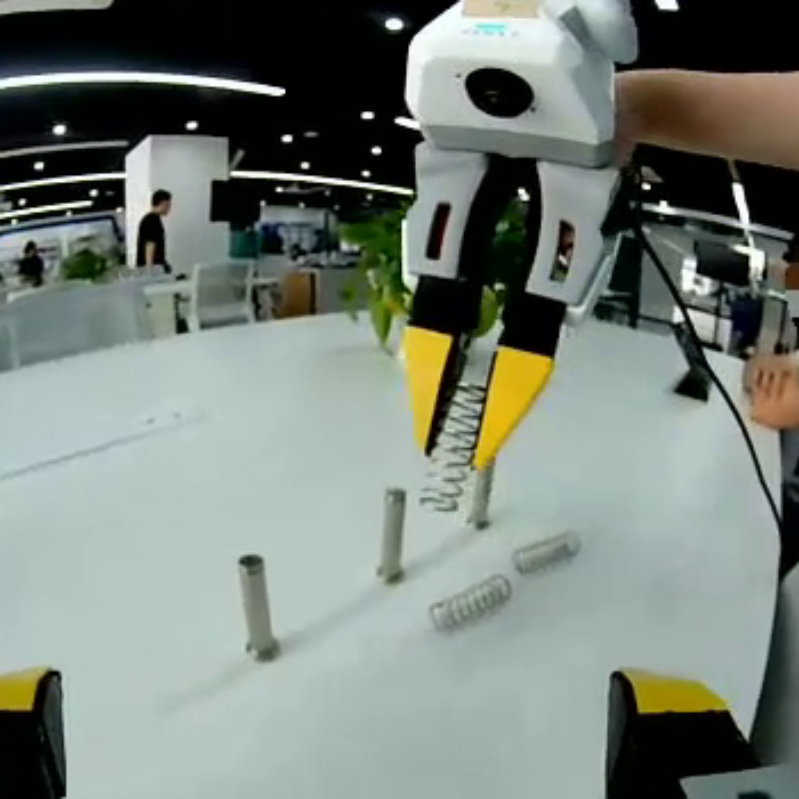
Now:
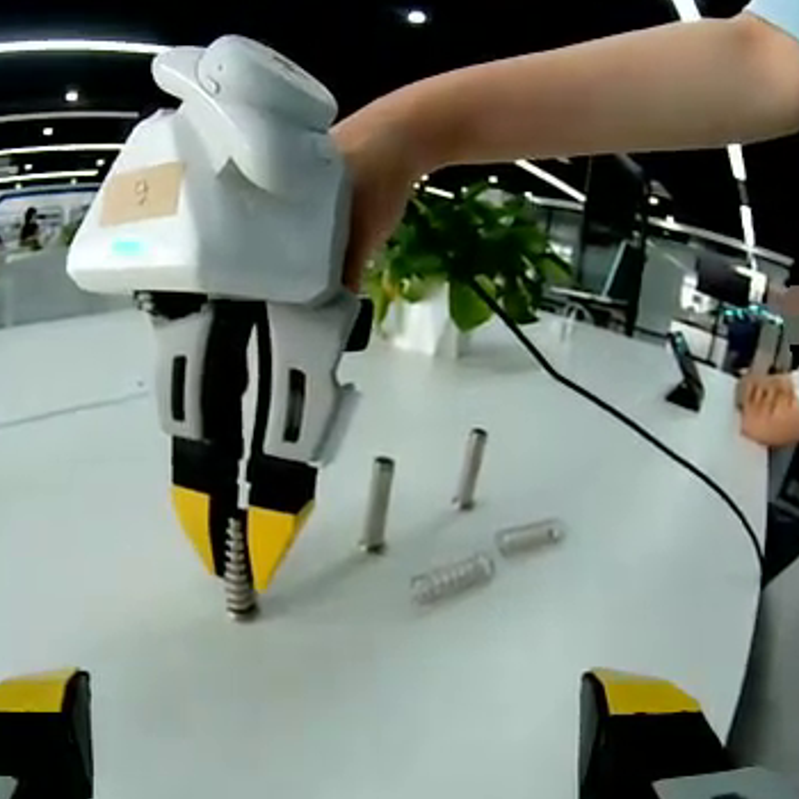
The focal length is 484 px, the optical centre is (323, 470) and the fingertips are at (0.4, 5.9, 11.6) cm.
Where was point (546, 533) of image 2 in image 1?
[562, 546]
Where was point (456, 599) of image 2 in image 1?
[474, 622]
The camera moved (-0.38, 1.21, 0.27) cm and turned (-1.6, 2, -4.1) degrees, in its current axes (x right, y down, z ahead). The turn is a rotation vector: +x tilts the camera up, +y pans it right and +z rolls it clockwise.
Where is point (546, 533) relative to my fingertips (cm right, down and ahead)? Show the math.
Match in image 1: (562, 546)
Lens distortion: too large to triangulate
Depth: about 29.6 cm
Right of the camera: about 14.9 cm
Down from the camera: about 4.2 cm
Offset = (right, down, depth) - fingertips = (14.9, 4.2, 29.6) - (0.4, 5.9, 11.6) = (14.5, -1.7, 18.0) cm
Between the fingers? no
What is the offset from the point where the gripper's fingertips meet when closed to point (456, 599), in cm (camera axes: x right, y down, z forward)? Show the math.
Match in image 1: (474, 622)
Lens distortion: too large to triangulate
Depth: about 25.1 cm
Right of the camera: about 7.3 cm
Down from the camera: about 7.1 cm
Offset = (right, down, depth) - fingertips = (7.3, 7.1, 25.1) - (0.4, 5.9, 11.6) = (6.9, 1.2, 13.5) cm
Between the fingers? no
